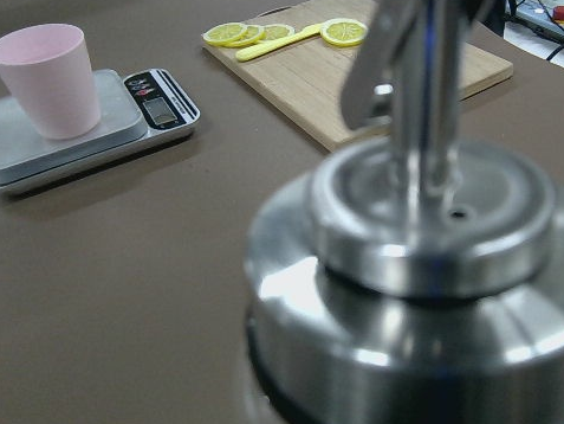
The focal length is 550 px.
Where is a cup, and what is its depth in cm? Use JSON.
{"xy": [64, 108], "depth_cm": 47.4}
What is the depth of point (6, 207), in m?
0.49
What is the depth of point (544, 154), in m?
0.50
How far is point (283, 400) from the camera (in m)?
0.19
